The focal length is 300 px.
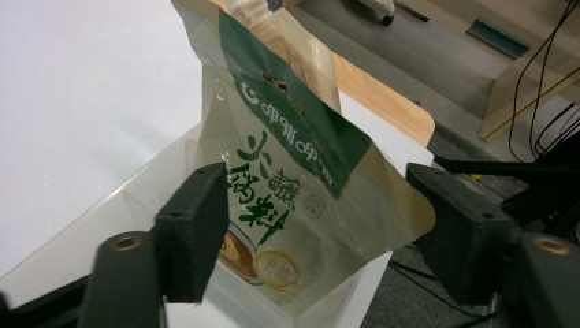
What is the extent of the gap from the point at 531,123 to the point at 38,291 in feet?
5.933

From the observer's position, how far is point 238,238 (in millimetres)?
169

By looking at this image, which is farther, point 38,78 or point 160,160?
point 38,78

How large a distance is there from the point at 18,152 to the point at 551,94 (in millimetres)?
1513

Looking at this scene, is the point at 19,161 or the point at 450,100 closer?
the point at 19,161

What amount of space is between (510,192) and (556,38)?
1.883 ft

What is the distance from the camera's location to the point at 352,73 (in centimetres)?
42.0

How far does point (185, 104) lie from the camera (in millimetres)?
294

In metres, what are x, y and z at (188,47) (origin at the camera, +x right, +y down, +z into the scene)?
(-0.116, -0.133, 0.339)

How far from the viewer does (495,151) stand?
1339 millimetres

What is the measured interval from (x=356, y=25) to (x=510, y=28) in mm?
750

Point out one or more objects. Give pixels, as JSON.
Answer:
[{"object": "green band", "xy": [304, 161]}, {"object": "clear plastic box", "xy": [137, 211]}]

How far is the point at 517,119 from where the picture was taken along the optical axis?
1.223 m

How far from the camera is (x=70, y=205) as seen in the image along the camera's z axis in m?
0.219

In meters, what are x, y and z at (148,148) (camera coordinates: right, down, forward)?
(-0.123, -0.013, 0.259)

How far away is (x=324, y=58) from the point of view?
126 millimetres

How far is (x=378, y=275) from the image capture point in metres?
0.244

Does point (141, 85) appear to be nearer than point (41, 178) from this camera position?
No
